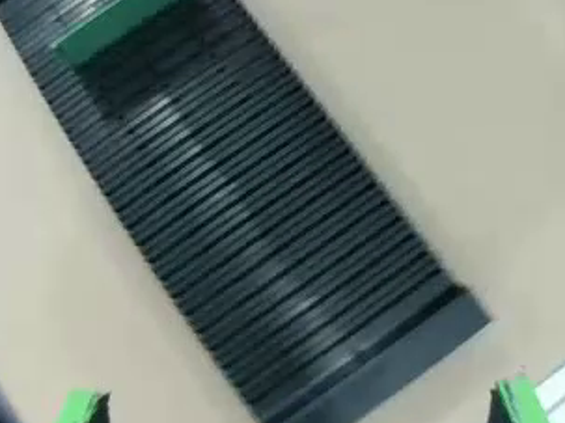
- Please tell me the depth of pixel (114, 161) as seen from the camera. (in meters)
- 0.512m
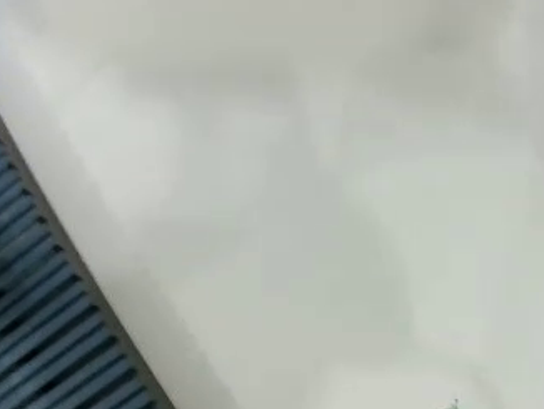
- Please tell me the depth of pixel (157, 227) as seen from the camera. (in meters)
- 0.273m
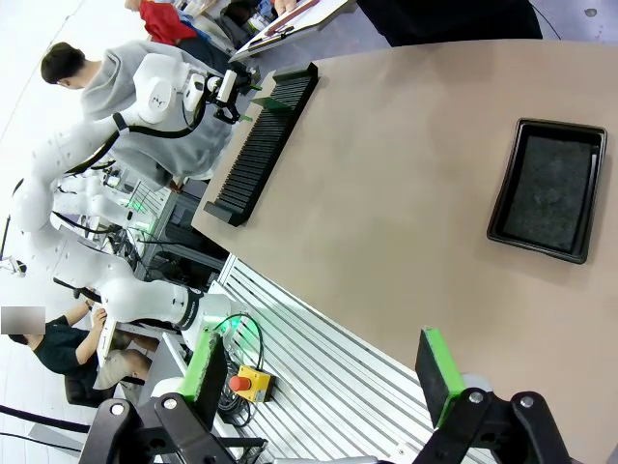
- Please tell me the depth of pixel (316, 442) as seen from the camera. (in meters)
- 0.675m
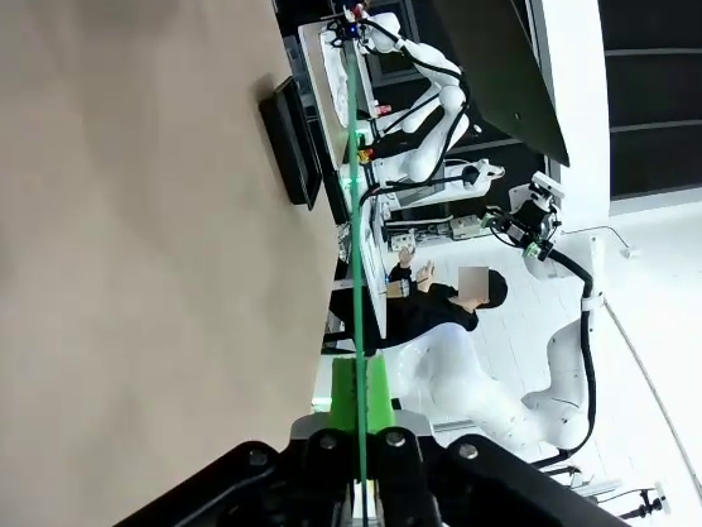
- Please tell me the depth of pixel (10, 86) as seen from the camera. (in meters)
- 0.188m
